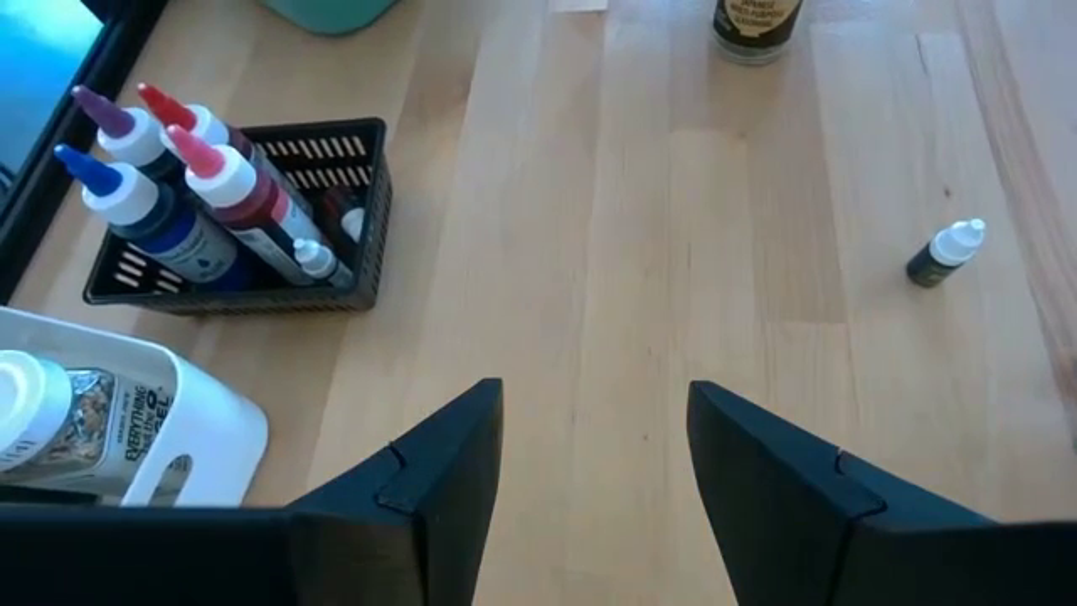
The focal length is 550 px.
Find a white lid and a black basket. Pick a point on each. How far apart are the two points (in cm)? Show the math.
White lid: pixel (36, 384), depth ≈ 19.6 cm
Black basket: pixel (327, 154), depth ≈ 33.1 cm
Gap across the image ≈ 13.3 cm
Depth gap = 33.1 - 19.6 = 13.5 cm
Distance = √(gap across the image² + depth gap²) = √(13.3² + 13.5²) = 19.0 cm
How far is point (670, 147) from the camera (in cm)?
35.0
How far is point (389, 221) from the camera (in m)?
0.352
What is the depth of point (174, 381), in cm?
26.5
